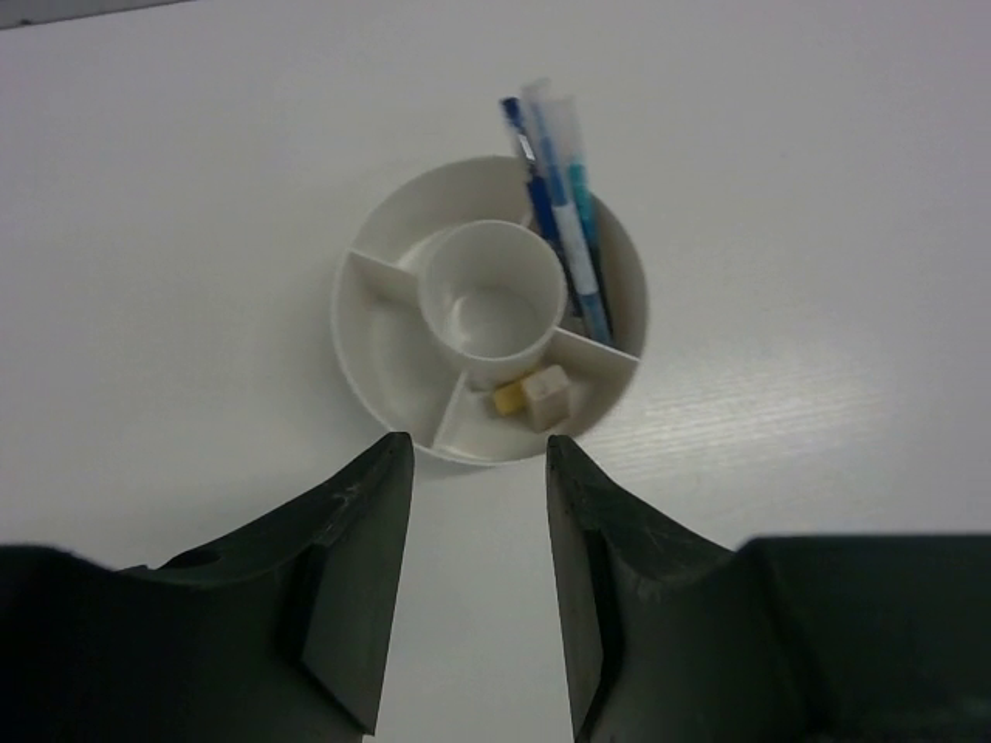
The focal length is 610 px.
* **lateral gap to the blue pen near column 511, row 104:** right 1 centimeter
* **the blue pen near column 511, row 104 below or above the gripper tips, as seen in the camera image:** above
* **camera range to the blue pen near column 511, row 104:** 25 centimeters
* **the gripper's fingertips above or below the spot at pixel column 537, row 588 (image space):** above
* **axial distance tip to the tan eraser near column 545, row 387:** 9 centimeters
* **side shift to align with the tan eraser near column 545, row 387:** right 3 centimeters
